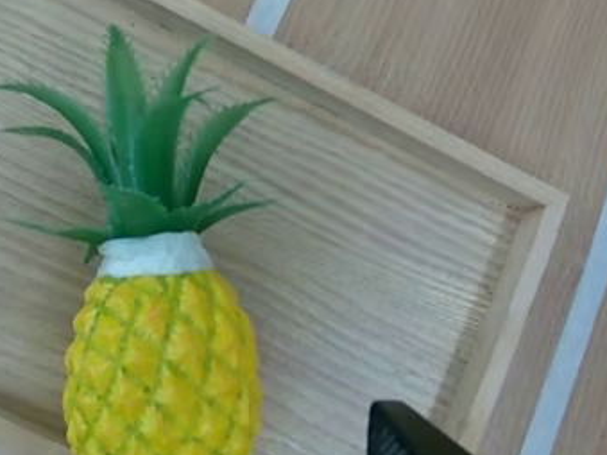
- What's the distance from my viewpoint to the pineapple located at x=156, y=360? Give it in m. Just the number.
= 0.182
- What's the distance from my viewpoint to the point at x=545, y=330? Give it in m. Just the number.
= 0.285
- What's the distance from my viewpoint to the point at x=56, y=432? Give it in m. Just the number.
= 0.221
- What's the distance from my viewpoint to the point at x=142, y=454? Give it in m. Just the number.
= 0.180
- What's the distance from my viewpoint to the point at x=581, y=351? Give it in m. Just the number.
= 0.287
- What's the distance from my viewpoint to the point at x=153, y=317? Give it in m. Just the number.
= 0.185
